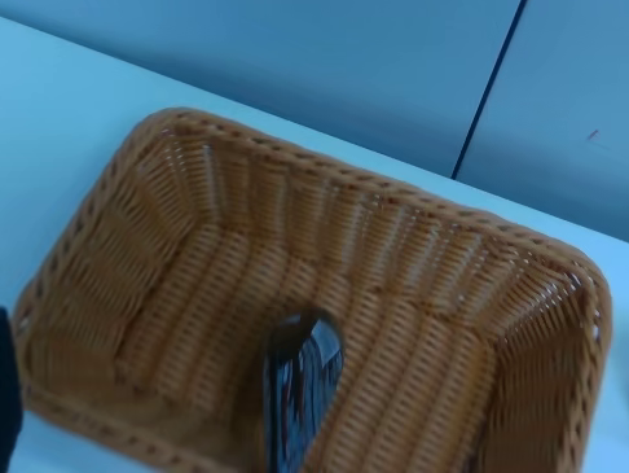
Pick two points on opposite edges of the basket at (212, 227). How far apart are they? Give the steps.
Actual span ≈ 29.1 cm
Opposite edges: (56, 245), (586, 434)
Apparent span = √((586 - 56)² + (434 - 245)²) = 563 px
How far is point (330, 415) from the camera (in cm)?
45.7
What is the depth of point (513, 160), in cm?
54.7
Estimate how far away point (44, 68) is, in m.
0.589
